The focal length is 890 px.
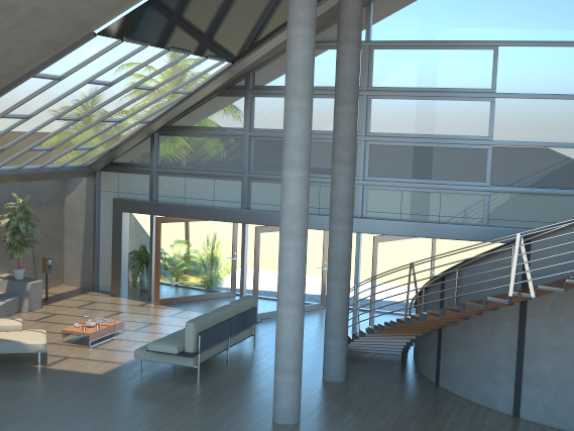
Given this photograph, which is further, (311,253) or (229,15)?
(311,253)

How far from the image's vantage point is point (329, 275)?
14226mm

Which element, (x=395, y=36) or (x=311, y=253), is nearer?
(x=395, y=36)

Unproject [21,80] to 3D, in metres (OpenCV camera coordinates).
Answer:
(-3.91, -1.99, 13.03)

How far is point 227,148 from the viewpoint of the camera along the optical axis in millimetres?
19154

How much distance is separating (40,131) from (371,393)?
7476 millimetres

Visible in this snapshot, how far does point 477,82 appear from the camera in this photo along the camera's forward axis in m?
17.2

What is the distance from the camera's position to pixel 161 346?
14.0 m

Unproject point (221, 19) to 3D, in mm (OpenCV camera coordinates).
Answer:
(-1065, -3172, 14494)

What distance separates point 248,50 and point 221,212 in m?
3.69

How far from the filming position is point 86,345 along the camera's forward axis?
15.9 meters

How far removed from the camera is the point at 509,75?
17062 millimetres

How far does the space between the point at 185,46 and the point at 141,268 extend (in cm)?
802

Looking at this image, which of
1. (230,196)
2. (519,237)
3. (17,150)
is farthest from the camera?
(230,196)

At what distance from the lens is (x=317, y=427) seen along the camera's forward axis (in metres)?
12.1

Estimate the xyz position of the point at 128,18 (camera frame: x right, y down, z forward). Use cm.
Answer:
(-224, -279, 1260)

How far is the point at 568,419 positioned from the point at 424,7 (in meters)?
8.52

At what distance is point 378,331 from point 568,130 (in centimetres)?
611

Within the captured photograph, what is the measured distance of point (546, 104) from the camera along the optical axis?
16953 mm

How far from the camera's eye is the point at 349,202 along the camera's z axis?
14.1 meters

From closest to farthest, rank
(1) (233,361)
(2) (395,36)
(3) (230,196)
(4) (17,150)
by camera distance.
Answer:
(1) (233,361) → (4) (17,150) → (2) (395,36) → (3) (230,196)

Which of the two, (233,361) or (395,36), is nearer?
(233,361)

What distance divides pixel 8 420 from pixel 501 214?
9.97 metres
